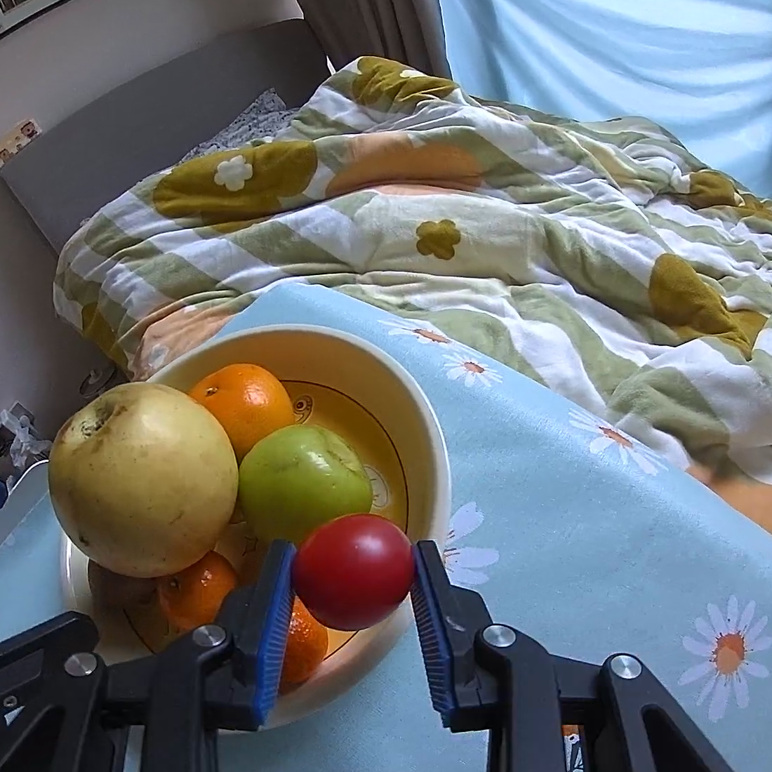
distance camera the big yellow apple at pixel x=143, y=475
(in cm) 11.9 cm
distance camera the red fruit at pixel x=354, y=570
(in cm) 10.3 cm
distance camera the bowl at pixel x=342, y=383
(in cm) 21.8 cm
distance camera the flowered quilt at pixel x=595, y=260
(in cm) 44.9 cm
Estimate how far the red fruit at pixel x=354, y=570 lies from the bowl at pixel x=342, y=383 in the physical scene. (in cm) 13.1 cm
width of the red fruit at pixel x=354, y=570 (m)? 0.032 m
